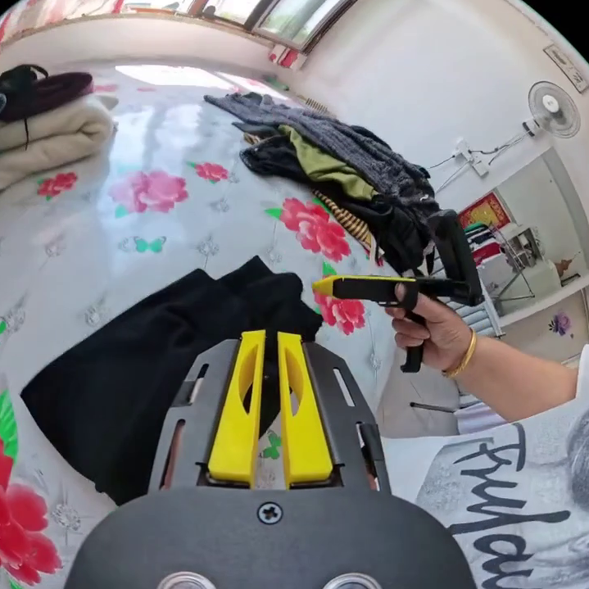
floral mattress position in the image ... (150, 205)
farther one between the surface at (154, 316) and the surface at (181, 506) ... surface at (154, 316)
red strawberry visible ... No.
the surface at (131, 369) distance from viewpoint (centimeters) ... 19.9
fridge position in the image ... Fridge not found.
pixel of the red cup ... Not found.
